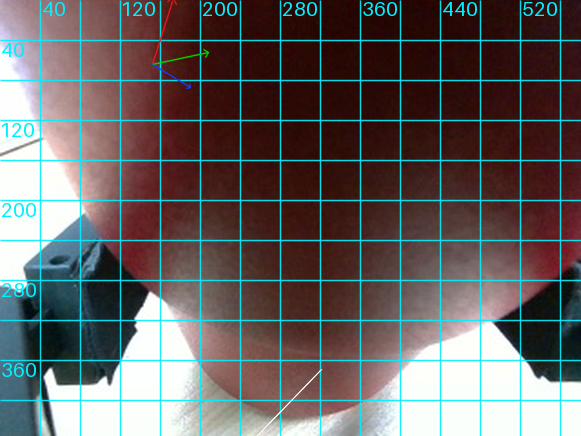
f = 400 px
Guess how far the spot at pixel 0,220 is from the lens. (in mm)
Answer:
148 millimeters
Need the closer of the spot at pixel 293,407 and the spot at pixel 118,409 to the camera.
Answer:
the spot at pixel 293,407
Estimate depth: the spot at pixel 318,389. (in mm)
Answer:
77 millimeters
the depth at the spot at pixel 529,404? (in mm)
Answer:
117 millimeters
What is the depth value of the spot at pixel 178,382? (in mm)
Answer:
116 millimeters
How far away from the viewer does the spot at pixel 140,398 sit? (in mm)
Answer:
113 millimeters
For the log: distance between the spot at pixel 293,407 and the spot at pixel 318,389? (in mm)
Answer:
13 millimeters
